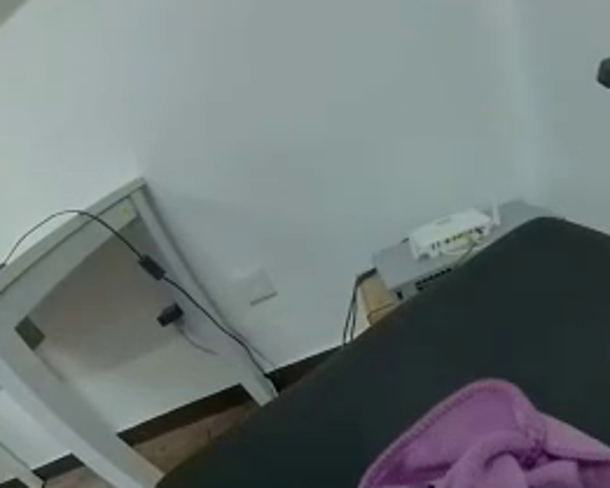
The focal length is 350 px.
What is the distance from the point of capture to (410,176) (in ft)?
2.786

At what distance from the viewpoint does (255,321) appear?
1056mm

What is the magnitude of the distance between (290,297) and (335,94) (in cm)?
53.1

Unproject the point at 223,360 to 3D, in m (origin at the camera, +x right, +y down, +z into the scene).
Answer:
(-0.266, 0.344, 1.124)

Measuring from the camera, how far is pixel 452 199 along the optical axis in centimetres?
85.5

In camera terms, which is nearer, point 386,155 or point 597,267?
point 597,267

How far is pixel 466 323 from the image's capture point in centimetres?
28.2

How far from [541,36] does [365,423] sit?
2.910ft

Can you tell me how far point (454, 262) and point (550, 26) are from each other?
61.2 centimetres

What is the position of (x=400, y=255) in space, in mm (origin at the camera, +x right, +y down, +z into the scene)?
(207, 23, 777)

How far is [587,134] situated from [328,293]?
0.818 metres

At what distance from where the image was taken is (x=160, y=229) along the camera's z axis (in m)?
0.973

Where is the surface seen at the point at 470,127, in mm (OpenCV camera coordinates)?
(369, -298, 782)

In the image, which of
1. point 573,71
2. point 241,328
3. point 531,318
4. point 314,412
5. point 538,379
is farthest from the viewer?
point 241,328

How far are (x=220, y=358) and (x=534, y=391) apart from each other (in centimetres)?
104.8

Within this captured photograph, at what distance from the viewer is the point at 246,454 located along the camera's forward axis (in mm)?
287

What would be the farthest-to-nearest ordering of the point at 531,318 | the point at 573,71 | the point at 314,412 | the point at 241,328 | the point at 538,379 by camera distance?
the point at 241,328 → the point at 573,71 → the point at 314,412 → the point at 531,318 → the point at 538,379

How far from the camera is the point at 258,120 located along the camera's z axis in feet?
2.780

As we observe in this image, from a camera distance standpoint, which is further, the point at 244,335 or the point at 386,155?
the point at 244,335

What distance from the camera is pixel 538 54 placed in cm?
67.1

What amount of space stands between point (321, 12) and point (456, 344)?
75.5cm

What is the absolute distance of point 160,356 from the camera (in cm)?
113.3

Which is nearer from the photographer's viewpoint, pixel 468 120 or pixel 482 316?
pixel 482 316
